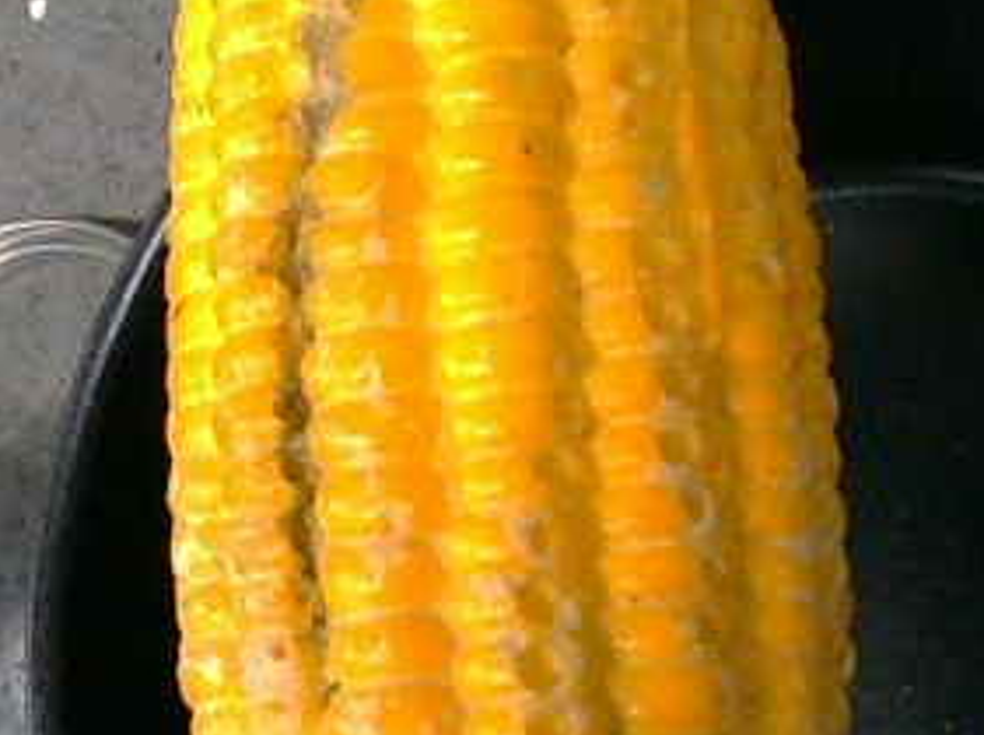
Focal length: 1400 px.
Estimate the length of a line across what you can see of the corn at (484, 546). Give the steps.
Actual span ≈ 4.2 cm
Opposite edges: (174, 560), (843, 531)
Apparent span = √((843 − 174)² + (560 − 531)²) = 670 px
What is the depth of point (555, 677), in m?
0.077
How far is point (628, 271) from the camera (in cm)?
8.1
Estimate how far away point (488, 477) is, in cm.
7.8
